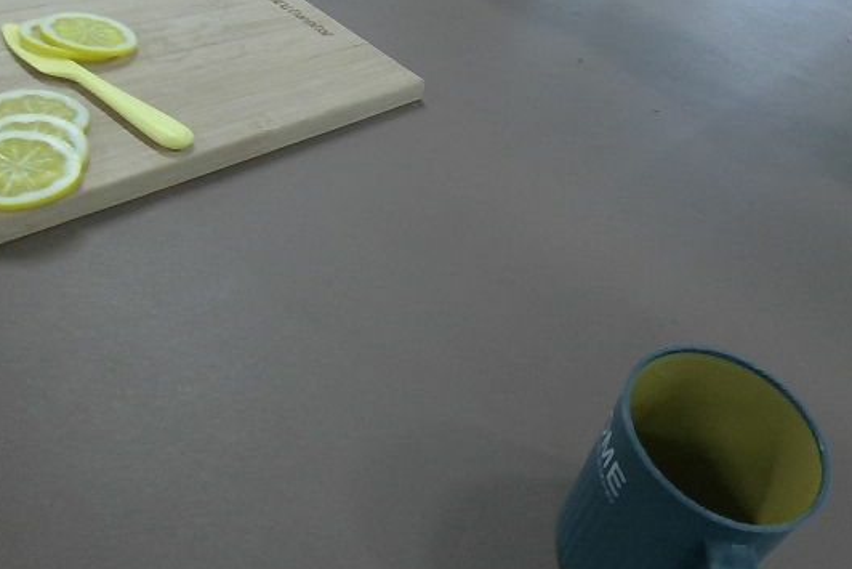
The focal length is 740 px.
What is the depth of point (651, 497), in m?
0.259
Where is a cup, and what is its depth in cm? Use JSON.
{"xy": [705, 468], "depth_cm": 33.7}
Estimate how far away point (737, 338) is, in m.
0.469
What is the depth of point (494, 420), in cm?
37.6
